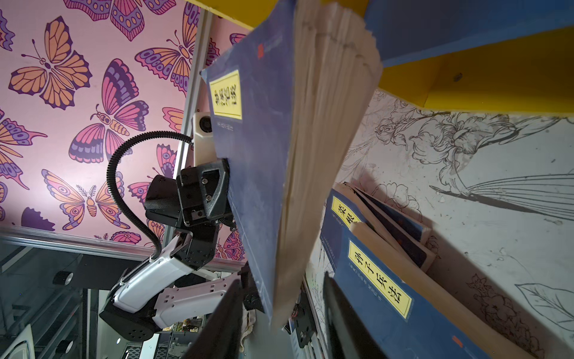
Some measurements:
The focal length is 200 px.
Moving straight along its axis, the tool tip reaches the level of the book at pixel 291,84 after 1.5 centimetres.
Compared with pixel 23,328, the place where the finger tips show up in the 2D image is higher.
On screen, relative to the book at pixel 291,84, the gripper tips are lower.
